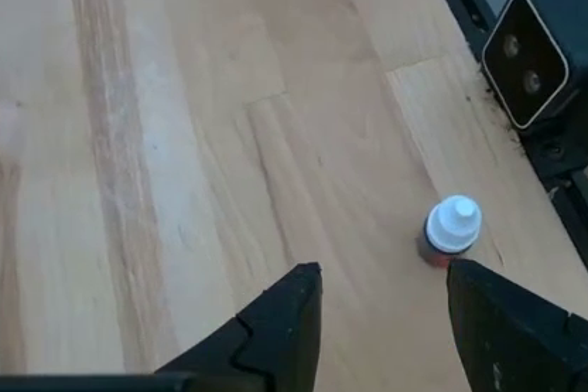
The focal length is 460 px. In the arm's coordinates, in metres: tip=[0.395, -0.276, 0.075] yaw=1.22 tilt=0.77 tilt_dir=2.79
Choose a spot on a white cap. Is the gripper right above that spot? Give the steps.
White cap: pixel (455, 215)
Spot straight below the gripper: (365, 317)
Error right in the image ≈ 0.027 m
Error up in the image ≈ 0.024 m
Image right, in the arm's axes = (cos(yaw), sin(yaw)) = (cos(1.22), sin(1.22)) = (0.344, 0.939)
Image up, in the arm's axes = (-sin(yaw), cos(yaw)) = (-0.939, 0.344)
Move = error right × image right + error up × image up = 0.027 × (0.344, 0.939) + 0.024 × (-0.939, 0.344) = (-0.013, 0.034) m
New position = tip + move = (0.395, -0.276) + (-0.013, 0.034) = (0.382, -0.242) m
Length of the move = √((-0.013)² + 0.034²) = 0.036 m
Lined up (within 0.02 m)? 0.036 ≥ 0.02, so no
